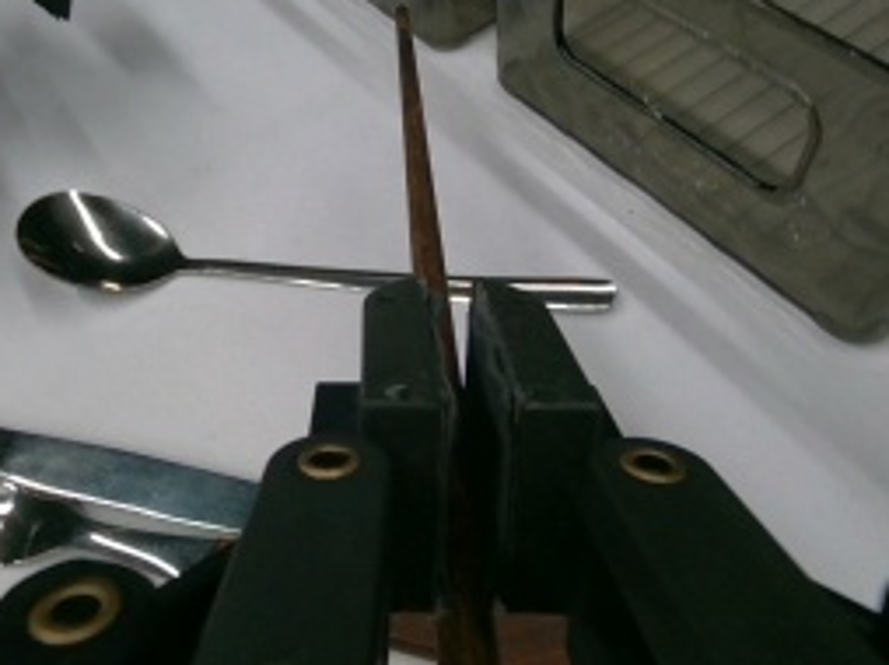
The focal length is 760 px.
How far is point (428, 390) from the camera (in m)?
0.075
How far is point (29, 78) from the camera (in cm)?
32.0
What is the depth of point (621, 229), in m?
0.228
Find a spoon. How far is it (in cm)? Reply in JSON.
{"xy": [96, 239], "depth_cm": 24.1}
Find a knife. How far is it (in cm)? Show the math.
Position in the image: (183, 498)
Opposite edges: (85, 501), (99, 447)
Size in pixels = sqrt((99 - 85)**2 + (501 - 447)**2) = 56 px
True size ~ 1.4 cm
Depth = focal length * true size / size in pixels = 760 * 1.4 / 56 = 19.0 cm
